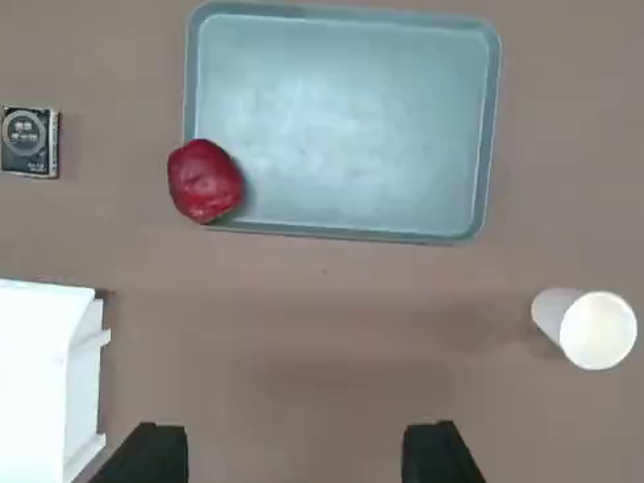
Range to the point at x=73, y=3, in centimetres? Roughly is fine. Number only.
58

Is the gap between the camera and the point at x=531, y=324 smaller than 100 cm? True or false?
True.

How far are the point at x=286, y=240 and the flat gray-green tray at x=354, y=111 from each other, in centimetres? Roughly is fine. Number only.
17

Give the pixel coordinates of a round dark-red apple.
x=207, y=179

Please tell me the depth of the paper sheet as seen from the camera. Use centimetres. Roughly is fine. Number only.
Not in the image.

